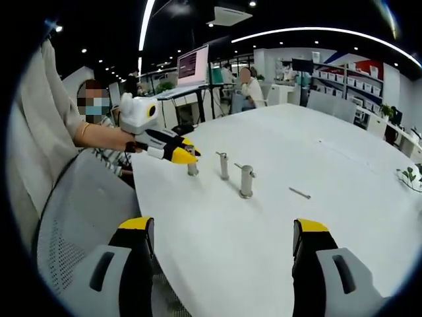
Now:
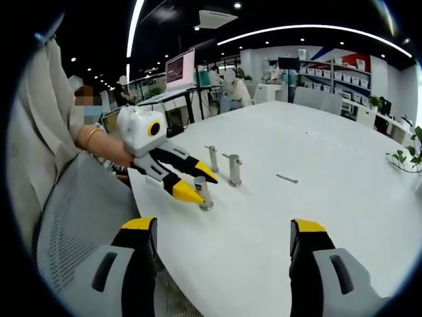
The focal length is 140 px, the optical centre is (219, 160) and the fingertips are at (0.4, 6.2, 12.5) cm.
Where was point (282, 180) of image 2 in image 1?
[294, 195]
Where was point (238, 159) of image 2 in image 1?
[251, 171]
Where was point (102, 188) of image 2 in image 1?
[103, 190]
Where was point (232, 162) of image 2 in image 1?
[245, 173]
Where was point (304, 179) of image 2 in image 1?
[316, 194]
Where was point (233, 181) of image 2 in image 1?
[244, 192]
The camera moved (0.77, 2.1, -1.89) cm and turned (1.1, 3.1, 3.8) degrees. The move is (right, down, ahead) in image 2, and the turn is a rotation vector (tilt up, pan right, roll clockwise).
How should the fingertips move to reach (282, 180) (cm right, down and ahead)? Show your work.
Match in image 1: (294, 195)
Lens distortion: too large to triangulate
Depth by eye ≈ 27.6 cm
Right of the camera ≈ 13.7 cm
Down from the camera ≈ 4.5 cm
From the fingertips = (right, down, depth) - fingertips = (13.7, 4.5, 27.6) - (0.4, 6.2, 12.5) = (13.3, -1.7, 15.1) cm
Between the fingers? no
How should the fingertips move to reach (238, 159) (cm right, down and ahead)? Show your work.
Match in image 1: (251, 171)
Lens distortion: small
Corrected for the turn = (251, 171) rotated by (-1.1, -3.1, -3.8) degrees = (244, 172)
Disparity in y = 172 - 159 = 13 px
Pixels from centre = 172 - 160 = 12 px
Depth = (focal length · move down - pixels from centre · move ahead) / disparity = (140 · 2.1 - 12 · (-1.89)) / 13 = (294 - (-22.68)) / 13 = 316.68 / 13 = 24.4 cm
Right of the camera = (x - centre x) · depth / focal length = (238 - 219) · 24.4 / 140 = 3.3 cm
Down from the camera = (y - centre y) · depth / focal length = (159 - 160) · 24.4 / 140 = -0.2 cm
From the fingertips = (right, down, depth) - fingertips = (3.3, -0.2, 24.4) - (0.4, 6.2, 12.5) = (2.9, -6.4, 11.9) cm
Between the fingers? no
